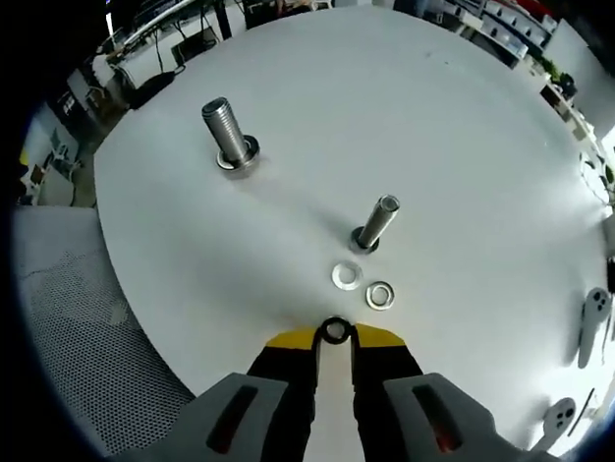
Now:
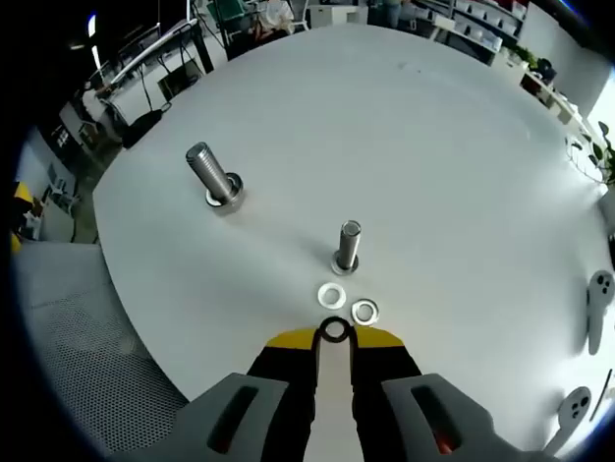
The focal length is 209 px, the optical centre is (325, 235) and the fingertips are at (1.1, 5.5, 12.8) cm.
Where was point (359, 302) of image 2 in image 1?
[375, 285]
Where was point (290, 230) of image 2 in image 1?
[305, 202]
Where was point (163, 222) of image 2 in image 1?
[168, 185]
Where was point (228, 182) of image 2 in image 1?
[244, 145]
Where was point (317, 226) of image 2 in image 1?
[335, 200]
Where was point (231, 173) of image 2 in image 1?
[248, 136]
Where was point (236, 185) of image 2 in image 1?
[252, 148]
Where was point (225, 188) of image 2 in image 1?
[240, 150]
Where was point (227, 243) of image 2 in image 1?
[236, 210]
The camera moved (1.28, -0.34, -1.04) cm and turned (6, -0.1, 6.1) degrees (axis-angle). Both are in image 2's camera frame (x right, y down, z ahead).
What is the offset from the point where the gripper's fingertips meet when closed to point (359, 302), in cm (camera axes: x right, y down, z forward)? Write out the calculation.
Same point in image 1: (375, 285)
Lens distortion: small
With the camera's turn undone = (375, 285) rotated by (-6, 0.1, -6.1) degrees = (383, 303)
Parallax in x = 383 - 359 = 24 px
Pixels from centre = 383 - 325 = 58 px
Depth = (focal length * move right - pixels from centre * move ahead) / parallax = (209 * 1.28 - 58 * (-1.04)) / 24 = (267.52 - (-60.32)) / 24 = 327.84 / 24 = 13.7 cm
Right of the camera ≈ 2.4 cm
Down from the camera ≈ 4.6 cm
Offset = (right, down, depth) - fingertips = (2.4, 4.6, 13.7) - (1.1, 5.5, 12.8) = (1.3, -0.9, 0.9) cm
Would closing now pinch that exact spot? maybe
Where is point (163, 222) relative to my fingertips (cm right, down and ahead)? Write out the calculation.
Same point in image 1: (168, 185)
Lens distortion: too large to triangulate
Depth by eye ≈ 17.2 cm
Right of the camera ≈ -17.2 cm
Down from the camera ≈ -1.4 cm
Offset = (right, down, depth) - fingertips = (-17.2, -1.4, 17.2) - (1.1, 5.5, 12.8) = (-18.3, -6.9, 4.4) cm
Would closing now pinch that exact spot? no
